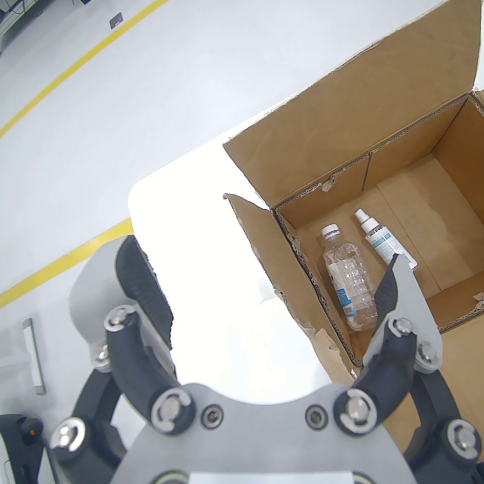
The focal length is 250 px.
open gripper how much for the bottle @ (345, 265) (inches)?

2.4

